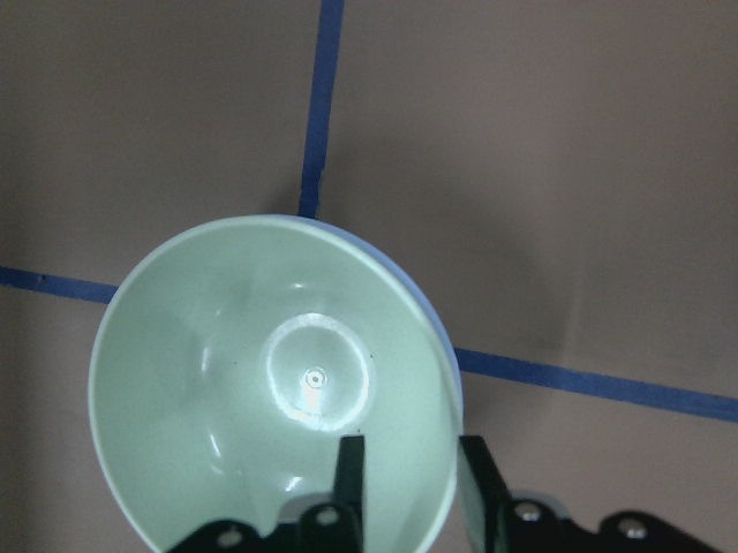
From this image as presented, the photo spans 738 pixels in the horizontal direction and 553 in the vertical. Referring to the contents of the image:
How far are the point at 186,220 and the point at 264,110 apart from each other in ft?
0.21

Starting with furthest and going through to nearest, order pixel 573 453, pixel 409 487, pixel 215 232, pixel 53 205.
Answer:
pixel 53 205 → pixel 573 453 → pixel 409 487 → pixel 215 232

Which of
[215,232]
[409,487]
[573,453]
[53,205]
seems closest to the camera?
[215,232]

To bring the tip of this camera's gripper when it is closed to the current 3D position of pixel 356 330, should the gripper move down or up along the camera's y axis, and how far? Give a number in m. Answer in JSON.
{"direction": "up", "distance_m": 0.035}

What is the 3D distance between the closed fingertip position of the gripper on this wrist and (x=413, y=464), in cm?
4.8

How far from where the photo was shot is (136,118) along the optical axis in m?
0.25

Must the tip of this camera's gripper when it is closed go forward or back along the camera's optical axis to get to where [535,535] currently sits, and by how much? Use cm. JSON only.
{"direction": "back", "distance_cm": 5.5}

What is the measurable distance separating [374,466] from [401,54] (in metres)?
0.17

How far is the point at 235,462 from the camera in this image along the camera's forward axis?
228 millimetres

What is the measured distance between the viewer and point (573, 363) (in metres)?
0.22

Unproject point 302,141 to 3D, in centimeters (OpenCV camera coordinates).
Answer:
(-3.0, -5.9, 23.4)

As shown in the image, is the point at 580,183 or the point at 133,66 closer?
the point at 580,183

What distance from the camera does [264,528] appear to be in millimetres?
215

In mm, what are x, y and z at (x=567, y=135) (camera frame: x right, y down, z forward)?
(78, -56, 212)

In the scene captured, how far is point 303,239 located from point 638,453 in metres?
0.17

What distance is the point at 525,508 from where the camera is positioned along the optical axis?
11.3 cm

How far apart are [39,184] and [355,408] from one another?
190 mm

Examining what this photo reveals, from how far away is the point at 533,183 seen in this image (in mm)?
217

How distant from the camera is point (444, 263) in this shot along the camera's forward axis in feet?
0.75

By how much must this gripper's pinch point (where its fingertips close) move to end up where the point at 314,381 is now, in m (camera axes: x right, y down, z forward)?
(-0.037, -0.011, 0.076)

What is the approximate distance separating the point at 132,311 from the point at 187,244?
0.123 feet

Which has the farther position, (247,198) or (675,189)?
(247,198)

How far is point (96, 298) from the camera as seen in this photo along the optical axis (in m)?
0.27

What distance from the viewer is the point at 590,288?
0.22m

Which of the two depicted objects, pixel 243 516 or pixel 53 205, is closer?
pixel 243 516

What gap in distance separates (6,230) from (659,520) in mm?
302

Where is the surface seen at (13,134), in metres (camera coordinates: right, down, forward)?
(-0.177, -0.070, 0.263)
